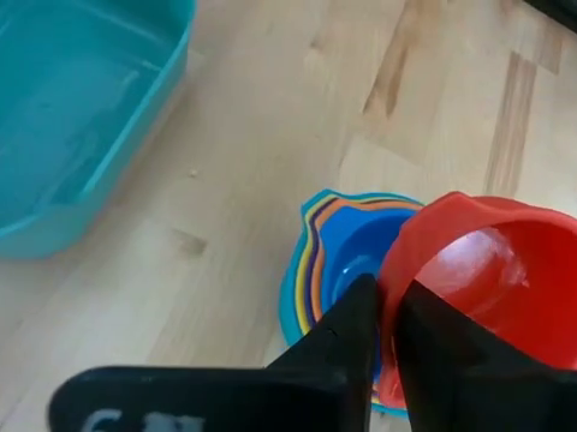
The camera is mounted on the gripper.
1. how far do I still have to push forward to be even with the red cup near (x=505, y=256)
1.2 cm
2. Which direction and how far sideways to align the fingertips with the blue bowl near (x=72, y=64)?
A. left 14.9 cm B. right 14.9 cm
A
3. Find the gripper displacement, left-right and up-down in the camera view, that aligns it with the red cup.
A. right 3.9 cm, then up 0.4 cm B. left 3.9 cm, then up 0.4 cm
A
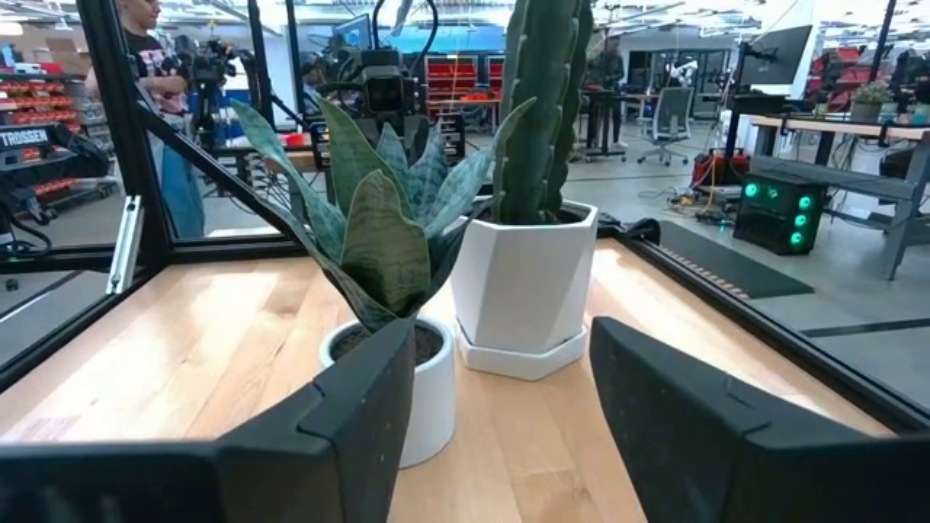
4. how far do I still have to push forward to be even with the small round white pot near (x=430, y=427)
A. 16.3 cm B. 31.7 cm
A
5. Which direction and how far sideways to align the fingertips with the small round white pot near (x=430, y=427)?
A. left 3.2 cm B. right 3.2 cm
A
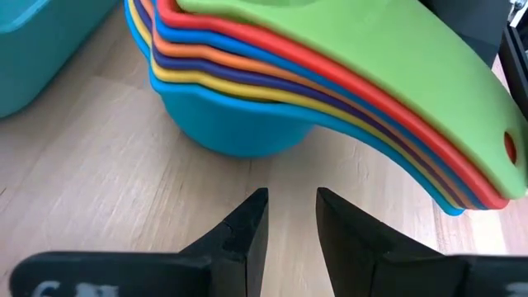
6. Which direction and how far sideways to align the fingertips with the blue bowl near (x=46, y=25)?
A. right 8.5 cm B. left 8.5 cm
B
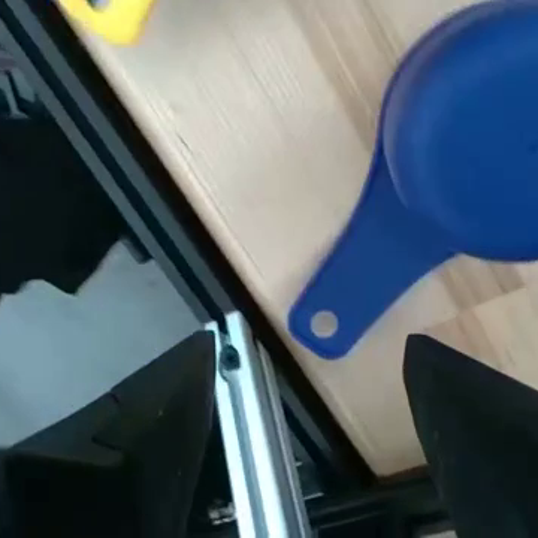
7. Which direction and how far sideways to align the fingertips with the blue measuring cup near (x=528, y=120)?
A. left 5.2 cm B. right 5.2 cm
B
